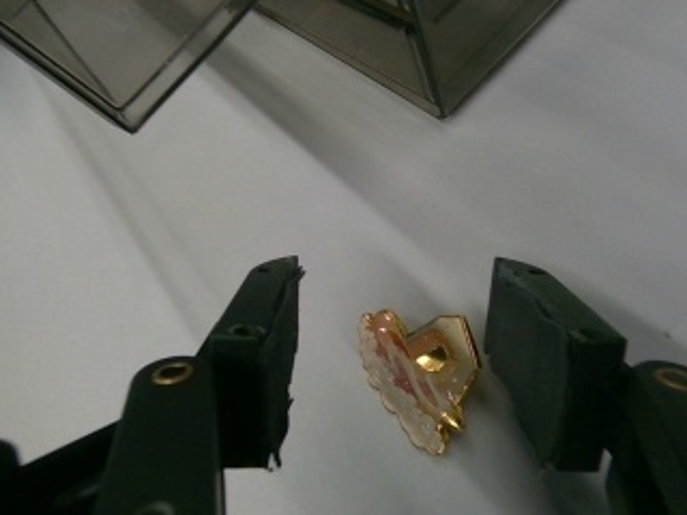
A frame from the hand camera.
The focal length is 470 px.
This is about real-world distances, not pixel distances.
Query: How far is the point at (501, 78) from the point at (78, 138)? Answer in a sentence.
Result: It's about 7.6 inches.
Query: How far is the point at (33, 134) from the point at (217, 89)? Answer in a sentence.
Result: It's about 4.6 inches.
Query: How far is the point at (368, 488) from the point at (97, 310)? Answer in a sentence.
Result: It's about 4.7 inches.
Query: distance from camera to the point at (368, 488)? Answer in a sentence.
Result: The camera is 4.5 inches from the point at (368, 488).
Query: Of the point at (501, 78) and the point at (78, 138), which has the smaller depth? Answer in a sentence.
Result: The point at (501, 78) is in front.
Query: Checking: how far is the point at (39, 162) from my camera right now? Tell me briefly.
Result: Depth: 9.0 inches.
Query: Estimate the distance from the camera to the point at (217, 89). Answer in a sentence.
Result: It's about 7.7 inches away.
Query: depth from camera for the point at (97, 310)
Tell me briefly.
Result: 6.8 inches, roughly.
